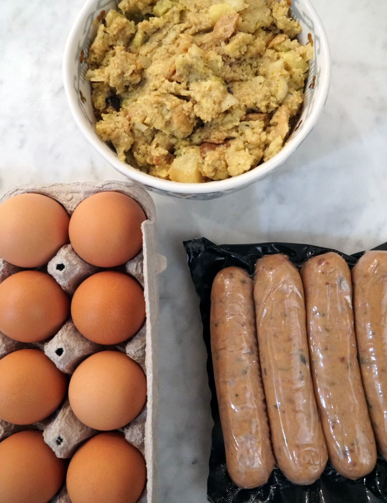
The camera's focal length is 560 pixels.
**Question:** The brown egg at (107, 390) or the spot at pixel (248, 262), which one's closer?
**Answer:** The brown egg at (107, 390)

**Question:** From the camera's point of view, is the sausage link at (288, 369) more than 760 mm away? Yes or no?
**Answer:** No

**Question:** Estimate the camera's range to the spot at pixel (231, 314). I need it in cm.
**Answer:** About 34 cm

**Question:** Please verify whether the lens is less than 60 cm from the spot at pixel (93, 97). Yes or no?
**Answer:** Yes

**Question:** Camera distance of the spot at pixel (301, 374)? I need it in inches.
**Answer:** About 13 in

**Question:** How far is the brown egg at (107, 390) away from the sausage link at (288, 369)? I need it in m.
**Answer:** About 0.10 m

